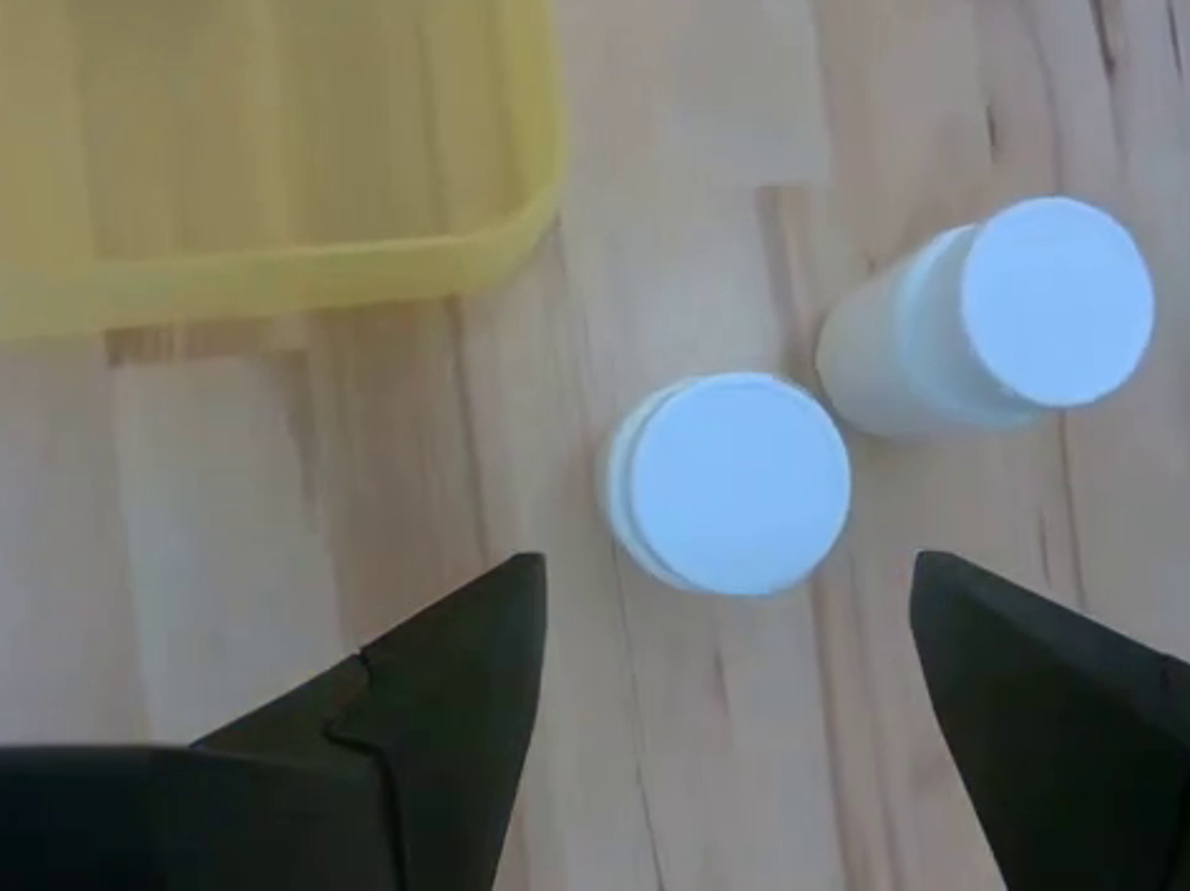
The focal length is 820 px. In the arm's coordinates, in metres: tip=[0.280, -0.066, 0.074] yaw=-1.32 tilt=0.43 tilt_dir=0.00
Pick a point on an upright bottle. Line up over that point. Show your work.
Upright bottle: at (728, 479)
Where the gripper would land: (710, 570)
Gap right in the image ≈ 0.003 m
Gap up in the image ≈ 0.014 m
Image right, in the arm's axes = (cos(yaw), sin(yaw)) = (cos(-1.32), sin(-1.32)) = (0.248, -0.969)
Image up, in the arm's axes = (-sin(yaw), cos(yaw)) = (0.969, 0.248)
Move = gap right × image right + gap up × image up = 0.003 × (0.248, -0.969) + 0.014 × (0.969, 0.248) = (0.014, 0.001) m
Target = tip + move = (0.280, -0.066) + (0.014, 0.001) = (0.294, -0.065) m
Length of the move = √(0.014² + 0.001²) = 0.014 m
Lined up already (within 0.02 m)? 0.014 < 0.02, so yes
